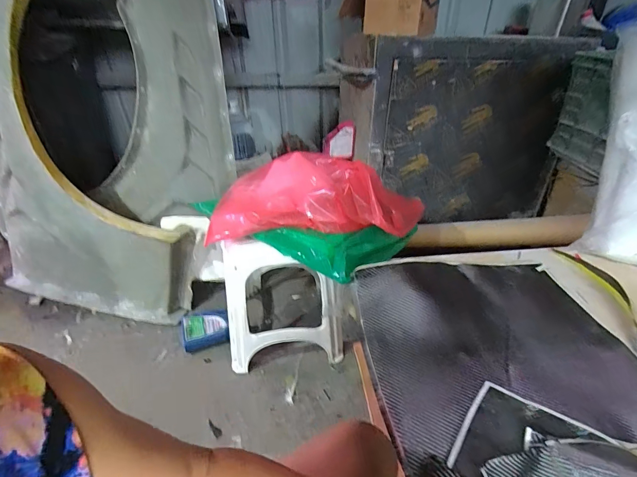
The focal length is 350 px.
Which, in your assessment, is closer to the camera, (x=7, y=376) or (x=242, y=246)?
(x=7, y=376)

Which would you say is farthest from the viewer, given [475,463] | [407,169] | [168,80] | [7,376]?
[407,169]

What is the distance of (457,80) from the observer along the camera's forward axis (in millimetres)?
1109

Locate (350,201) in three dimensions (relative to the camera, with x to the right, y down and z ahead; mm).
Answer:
(72, -84, 790)

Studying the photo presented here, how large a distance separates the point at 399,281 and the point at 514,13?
1566 mm

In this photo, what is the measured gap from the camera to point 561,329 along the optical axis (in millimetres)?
667

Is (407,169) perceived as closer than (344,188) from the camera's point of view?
No

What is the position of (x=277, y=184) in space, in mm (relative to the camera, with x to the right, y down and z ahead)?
(-118, -154, 986)

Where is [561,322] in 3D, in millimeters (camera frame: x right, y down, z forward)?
(477, 165, 677)

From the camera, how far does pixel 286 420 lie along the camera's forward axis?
0.965 metres

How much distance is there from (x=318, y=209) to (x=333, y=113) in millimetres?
1080

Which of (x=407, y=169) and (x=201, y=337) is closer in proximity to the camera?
(x=201, y=337)

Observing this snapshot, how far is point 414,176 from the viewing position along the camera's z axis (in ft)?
4.221

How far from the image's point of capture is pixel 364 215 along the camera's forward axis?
78.3 centimetres

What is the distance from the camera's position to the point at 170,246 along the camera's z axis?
1120mm

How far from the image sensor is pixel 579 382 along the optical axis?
592mm

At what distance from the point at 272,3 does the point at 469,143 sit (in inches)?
39.76

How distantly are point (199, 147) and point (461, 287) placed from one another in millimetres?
954

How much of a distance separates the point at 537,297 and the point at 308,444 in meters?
0.572

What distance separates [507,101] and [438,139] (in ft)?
0.810

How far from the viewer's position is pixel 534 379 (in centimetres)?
60.1

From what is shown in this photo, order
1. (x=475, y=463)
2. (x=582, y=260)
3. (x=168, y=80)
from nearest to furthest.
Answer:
(x=475, y=463) < (x=582, y=260) < (x=168, y=80)

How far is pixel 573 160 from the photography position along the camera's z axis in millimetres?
1085
